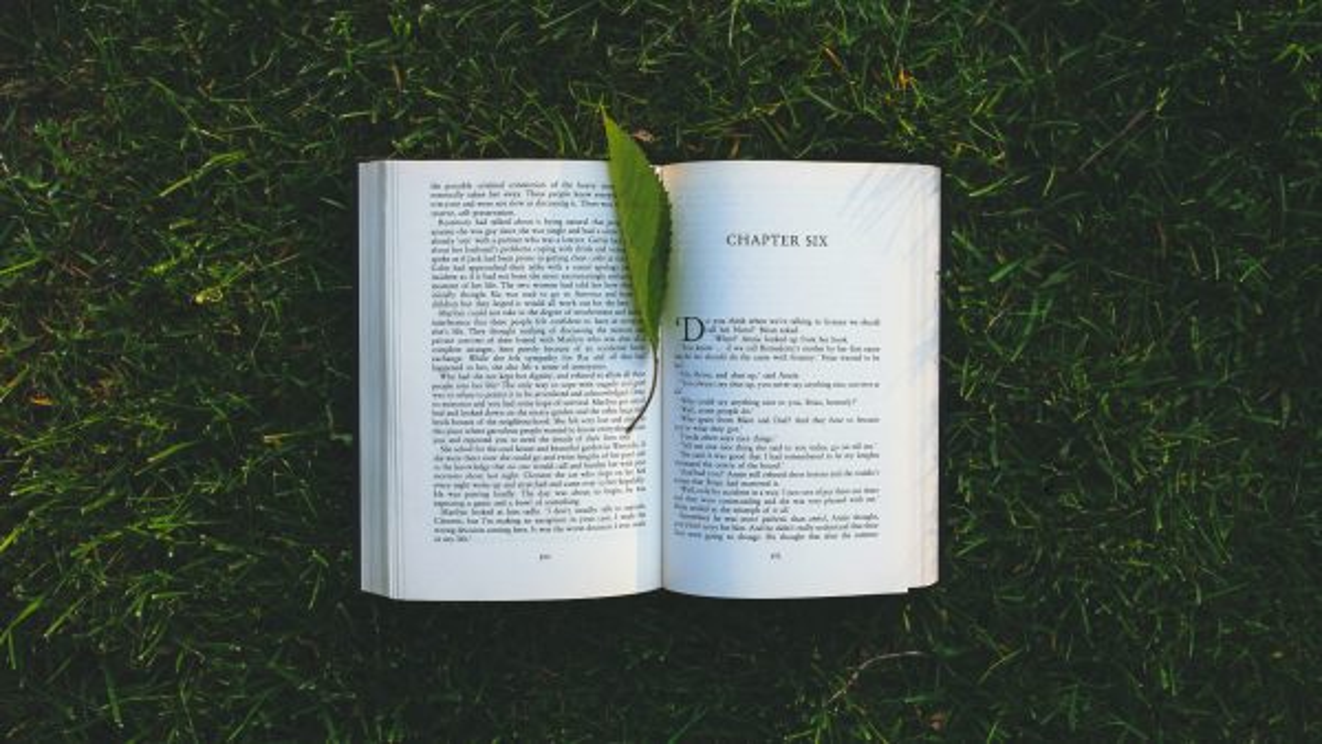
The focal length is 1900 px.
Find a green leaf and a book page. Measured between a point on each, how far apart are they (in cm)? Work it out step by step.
Green leaf: at (640, 225), depth ~ 83.1 cm
Book page: at (518, 386), depth ~ 84.8 cm
Difference across the image ~ 8.9 cm
Depth difference = 84.8 - 83.1 = 1.7 cm
Total distance = sqrt(difference across the image**2 + depth difference**2) = sqrt(8.9**2 + 1.7**2) = 9.1 cm
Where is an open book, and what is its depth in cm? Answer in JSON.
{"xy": [576, 368], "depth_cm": 84.7}
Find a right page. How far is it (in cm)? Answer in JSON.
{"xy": [800, 377], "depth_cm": 84.5}
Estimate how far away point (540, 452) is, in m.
0.848
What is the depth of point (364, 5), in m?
0.874
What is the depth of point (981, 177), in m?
0.878
